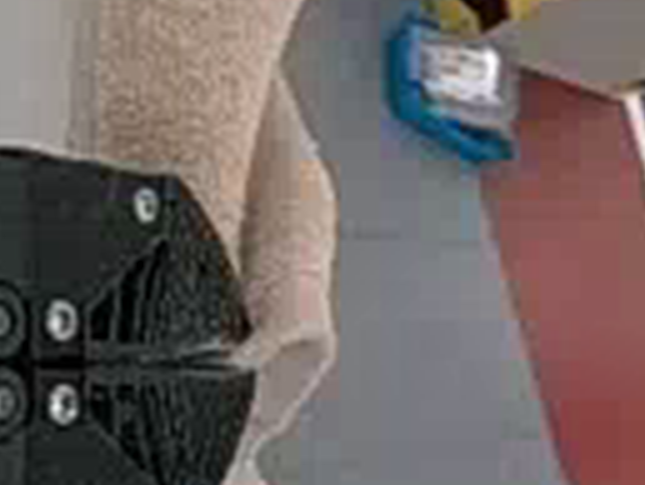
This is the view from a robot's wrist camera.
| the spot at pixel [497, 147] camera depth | 2.29 metres. |
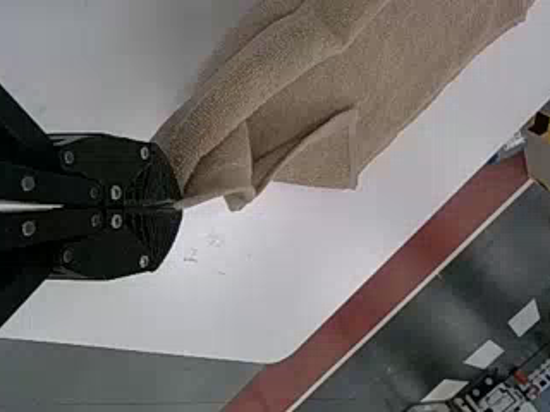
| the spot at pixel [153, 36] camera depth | 0.26 metres. |
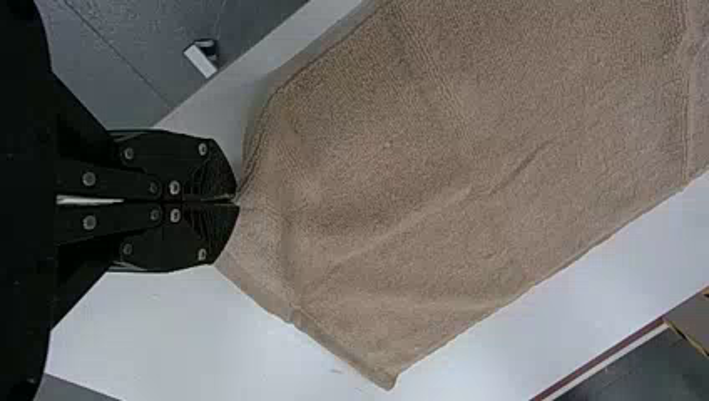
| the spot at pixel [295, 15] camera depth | 0.21 metres. |
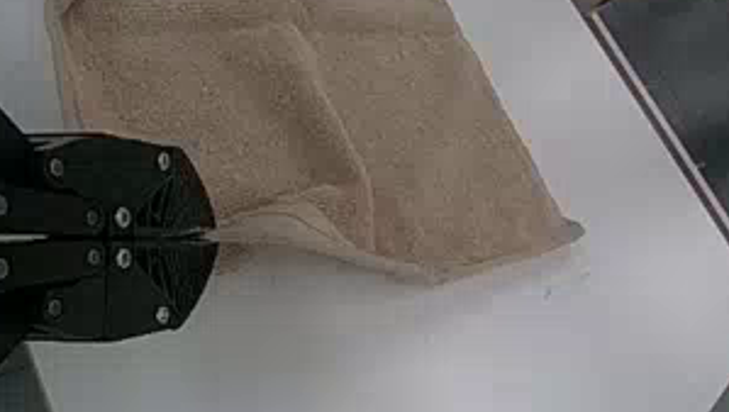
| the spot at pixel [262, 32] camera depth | 0.32 metres. |
